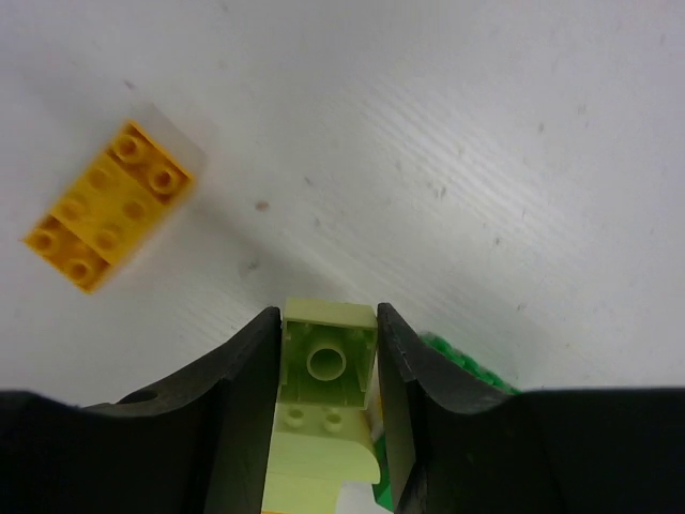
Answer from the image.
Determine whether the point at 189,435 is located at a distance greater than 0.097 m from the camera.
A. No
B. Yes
A. No
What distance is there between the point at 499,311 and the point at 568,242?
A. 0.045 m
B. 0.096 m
A. 0.045 m
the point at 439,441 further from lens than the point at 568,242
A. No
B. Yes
A. No
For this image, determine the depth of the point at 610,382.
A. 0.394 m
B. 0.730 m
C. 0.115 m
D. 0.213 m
D. 0.213 m
